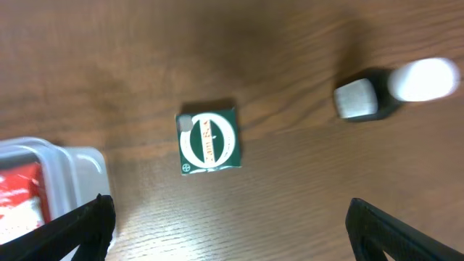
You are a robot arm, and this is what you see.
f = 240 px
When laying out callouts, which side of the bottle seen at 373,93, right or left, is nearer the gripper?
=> left
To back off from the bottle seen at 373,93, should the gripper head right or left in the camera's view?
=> left
